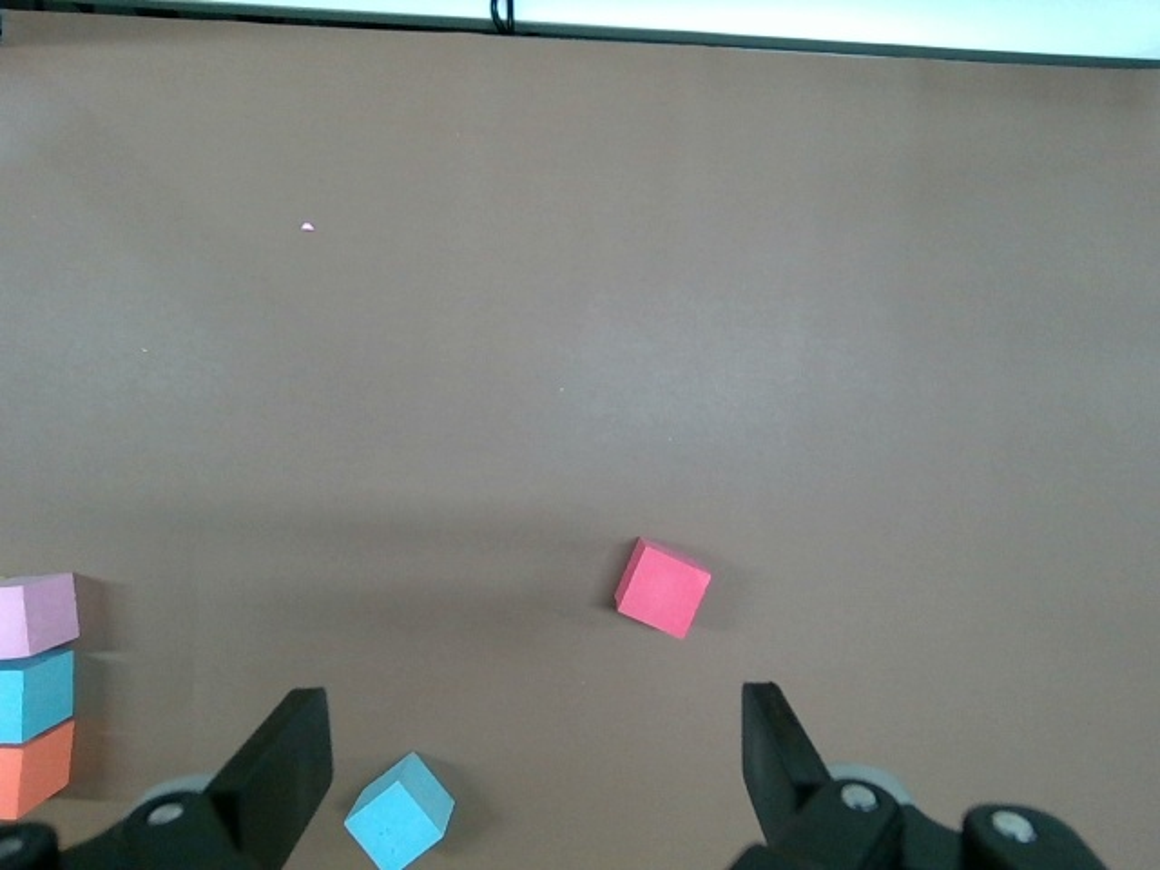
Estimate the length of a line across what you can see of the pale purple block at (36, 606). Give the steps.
True span ≈ 6.3 cm
Edge pixels: (34, 578), (40, 652)
Span in the image = √((40 - 34)² + (652 - 578)²) = 74 px
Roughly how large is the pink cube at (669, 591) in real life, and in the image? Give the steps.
True span ≈ 6.5 cm
Edge pixels: (626, 572), (699, 604)
Span in the image = √((699 - 626)² + (604 - 572)²) = 80 px
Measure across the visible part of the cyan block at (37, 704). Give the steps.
True span ≈ 6.7 cm
Edge pixels: (37, 655), (37, 734)
Span in the image = 734 - 655 = 79 px
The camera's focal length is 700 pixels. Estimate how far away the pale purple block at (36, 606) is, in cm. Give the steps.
Depth = focal length · true span / span in the image = 700 · 6.3 / 74 = 59.6 cm
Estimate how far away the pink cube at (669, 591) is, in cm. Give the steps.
Depth = focal length · true span / span in the image = 700 · 6.5 / 80 = 56.9 cm
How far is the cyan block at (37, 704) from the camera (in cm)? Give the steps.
Depth = focal length · true span / span in the image = 700 · 6.7 / 79 = 59.4 cm
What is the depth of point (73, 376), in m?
0.636
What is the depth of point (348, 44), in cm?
63.4
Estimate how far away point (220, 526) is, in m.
0.635
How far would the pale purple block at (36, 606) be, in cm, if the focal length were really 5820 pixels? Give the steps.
Depth = focal length · true span / span in the image = 5820 · 6.3 / 74 = 495.5 cm
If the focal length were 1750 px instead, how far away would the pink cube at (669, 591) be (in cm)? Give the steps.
Depth = focal length · true span / span in the image = 1750 · 6.5 / 80 = 142.2 cm
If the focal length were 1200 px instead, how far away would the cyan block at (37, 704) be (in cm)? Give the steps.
Depth = focal length · true span / span in the image = 1200 · 6.7 / 79 = 101.8 cm
